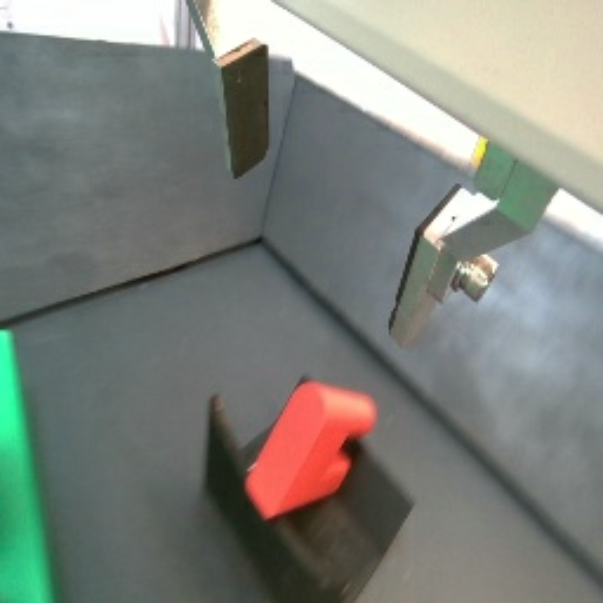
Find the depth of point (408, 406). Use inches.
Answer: Estimated at 15.4 in.
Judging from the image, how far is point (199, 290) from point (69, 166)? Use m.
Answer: My estimate is 0.165 m.
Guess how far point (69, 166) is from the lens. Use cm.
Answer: 38.1 cm or so.
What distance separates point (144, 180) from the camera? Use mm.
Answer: It's about 430 mm away.
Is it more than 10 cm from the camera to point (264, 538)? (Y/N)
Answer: Y.
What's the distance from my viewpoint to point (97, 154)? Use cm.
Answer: About 39.9 cm from the camera.
